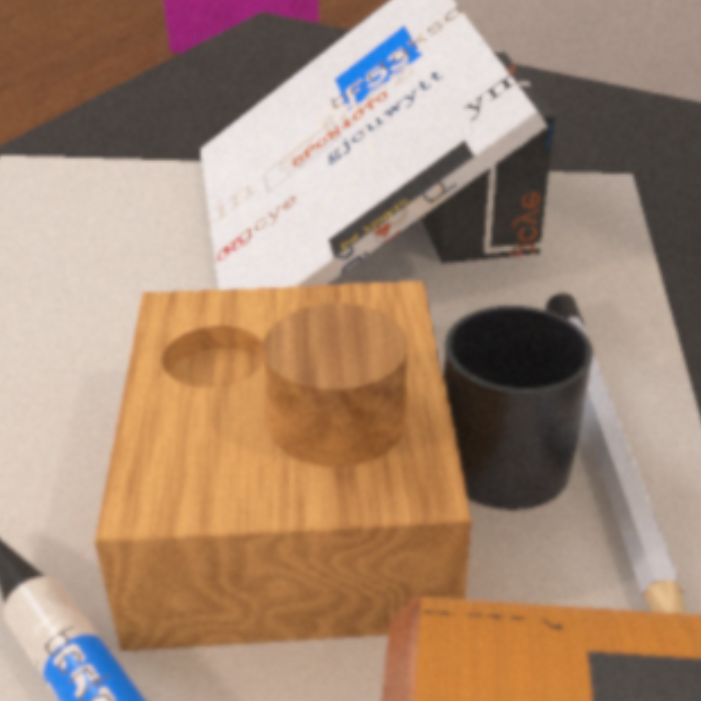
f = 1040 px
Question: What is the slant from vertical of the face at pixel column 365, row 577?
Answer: about 0°

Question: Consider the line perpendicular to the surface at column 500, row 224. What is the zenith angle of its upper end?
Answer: about 90°

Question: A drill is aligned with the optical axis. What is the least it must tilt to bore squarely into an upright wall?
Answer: about 37°

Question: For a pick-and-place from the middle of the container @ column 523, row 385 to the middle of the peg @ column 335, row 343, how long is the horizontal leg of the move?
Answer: about 52 mm

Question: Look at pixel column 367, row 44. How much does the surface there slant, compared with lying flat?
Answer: about 35°

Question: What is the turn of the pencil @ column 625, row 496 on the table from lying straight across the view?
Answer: about 88°

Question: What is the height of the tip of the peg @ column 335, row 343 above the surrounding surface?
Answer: about 23 mm

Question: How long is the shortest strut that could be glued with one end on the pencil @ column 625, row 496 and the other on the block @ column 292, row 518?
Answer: about 43 mm

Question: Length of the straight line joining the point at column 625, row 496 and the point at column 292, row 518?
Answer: about 93 mm

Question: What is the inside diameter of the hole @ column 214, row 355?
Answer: about 27 mm

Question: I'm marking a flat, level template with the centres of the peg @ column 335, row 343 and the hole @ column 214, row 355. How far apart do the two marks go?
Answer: about 42 mm

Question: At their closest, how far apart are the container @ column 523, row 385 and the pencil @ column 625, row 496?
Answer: about 6 mm

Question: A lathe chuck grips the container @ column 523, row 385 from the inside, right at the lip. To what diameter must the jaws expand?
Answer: about 35 mm

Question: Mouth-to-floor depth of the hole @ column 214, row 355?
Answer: about 7 mm

